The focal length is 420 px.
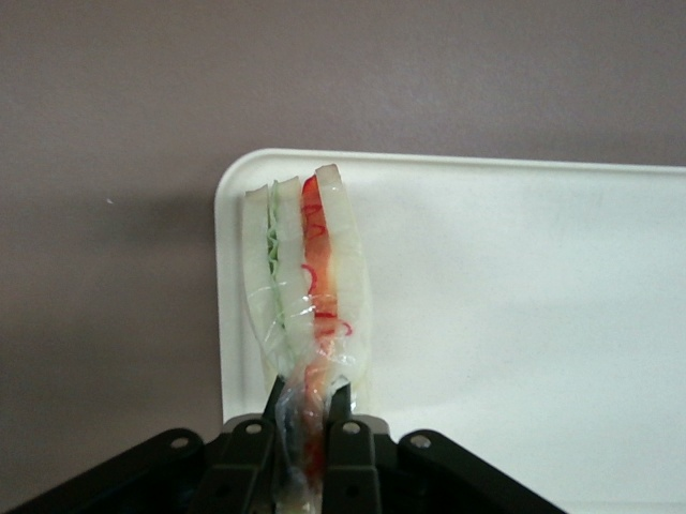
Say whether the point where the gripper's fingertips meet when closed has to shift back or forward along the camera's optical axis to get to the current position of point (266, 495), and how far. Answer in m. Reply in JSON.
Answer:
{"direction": "back", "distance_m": 0.061}

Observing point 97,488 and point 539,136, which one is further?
point 539,136

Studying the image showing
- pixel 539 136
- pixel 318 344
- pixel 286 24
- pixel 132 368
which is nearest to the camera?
pixel 318 344

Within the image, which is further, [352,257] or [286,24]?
[286,24]

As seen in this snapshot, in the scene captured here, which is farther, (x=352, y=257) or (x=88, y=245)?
(x=88, y=245)

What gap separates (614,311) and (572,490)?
0.474 ft

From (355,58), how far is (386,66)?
18 millimetres

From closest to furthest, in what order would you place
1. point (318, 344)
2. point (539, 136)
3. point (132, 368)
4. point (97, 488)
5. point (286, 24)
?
point (97, 488), point (318, 344), point (286, 24), point (539, 136), point (132, 368)

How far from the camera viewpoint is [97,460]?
0.960 feet

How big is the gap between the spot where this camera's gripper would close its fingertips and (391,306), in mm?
117

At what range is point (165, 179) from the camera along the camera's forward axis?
248 millimetres

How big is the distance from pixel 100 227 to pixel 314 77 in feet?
0.518

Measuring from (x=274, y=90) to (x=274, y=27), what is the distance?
1.31 inches

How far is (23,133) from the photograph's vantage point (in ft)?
0.783

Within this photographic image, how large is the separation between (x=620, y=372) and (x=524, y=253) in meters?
0.116

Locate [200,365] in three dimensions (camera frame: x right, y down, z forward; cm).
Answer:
(-9.7, 6.9, 27.8)

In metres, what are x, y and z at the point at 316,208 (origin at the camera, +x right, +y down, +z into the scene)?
(-0.013, -0.024, 0.181)

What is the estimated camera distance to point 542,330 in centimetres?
28.0

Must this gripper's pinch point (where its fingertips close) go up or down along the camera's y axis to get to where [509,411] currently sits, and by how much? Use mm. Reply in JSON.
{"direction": "down", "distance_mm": 54}

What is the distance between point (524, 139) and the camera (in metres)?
0.250

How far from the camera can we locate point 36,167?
243mm

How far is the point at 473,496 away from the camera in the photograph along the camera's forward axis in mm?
90

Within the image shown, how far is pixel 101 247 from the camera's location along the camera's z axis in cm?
25.6

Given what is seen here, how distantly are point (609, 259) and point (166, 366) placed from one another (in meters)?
0.301

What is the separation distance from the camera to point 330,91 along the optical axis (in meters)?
0.239

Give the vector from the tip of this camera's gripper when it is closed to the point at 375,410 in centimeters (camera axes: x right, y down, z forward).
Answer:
(3.3, 5.0, 12.3)

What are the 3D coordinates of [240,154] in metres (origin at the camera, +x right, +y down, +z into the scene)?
(-0.062, -0.064, 0.246)
